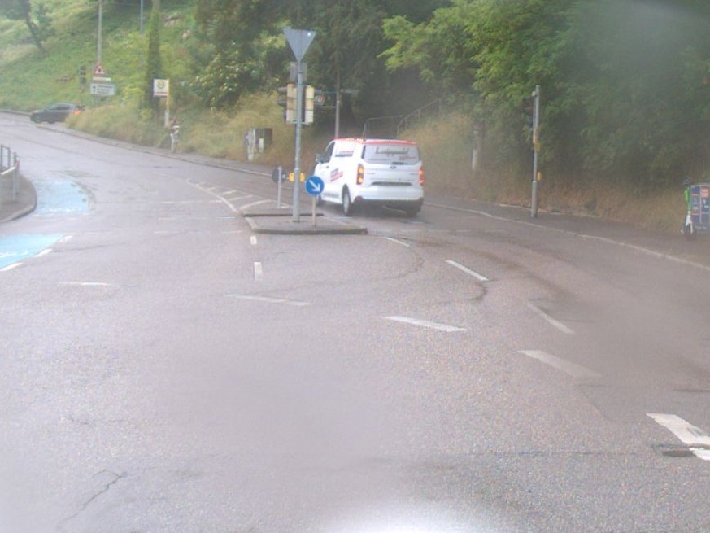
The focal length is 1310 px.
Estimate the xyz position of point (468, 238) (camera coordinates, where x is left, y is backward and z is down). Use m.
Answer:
(-2.41, -27.87, -0.56)

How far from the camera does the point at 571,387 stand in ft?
33.3

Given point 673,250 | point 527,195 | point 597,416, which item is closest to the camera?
point 597,416

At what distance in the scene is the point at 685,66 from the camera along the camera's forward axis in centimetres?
2528

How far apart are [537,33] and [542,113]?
3779mm

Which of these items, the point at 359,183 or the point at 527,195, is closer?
the point at 359,183

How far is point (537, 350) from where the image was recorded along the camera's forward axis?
39.5 feet

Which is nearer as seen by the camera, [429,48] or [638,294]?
[638,294]

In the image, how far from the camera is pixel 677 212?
29.5 metres

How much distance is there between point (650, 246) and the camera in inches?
983

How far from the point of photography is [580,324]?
14001 millimetres

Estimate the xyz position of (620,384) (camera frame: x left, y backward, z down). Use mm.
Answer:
(-2075, -10223, 894)

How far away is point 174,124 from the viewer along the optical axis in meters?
66.0

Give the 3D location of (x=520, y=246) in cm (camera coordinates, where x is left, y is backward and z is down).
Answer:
(-327, -2581, -36)

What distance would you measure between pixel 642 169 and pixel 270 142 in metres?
28.8

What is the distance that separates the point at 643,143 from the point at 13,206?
1646 cm

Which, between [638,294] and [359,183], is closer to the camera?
[638,294]

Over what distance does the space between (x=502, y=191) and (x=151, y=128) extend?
37.2 meters

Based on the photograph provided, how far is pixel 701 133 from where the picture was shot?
27254 mm

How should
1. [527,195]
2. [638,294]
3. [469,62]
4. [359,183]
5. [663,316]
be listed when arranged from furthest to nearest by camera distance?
[469,62]
[527,195]
[359,183]
[638,294]
[663,316]

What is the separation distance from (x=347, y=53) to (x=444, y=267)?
3210 cm

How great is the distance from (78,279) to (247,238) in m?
7.53

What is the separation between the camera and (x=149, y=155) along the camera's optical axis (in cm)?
6417
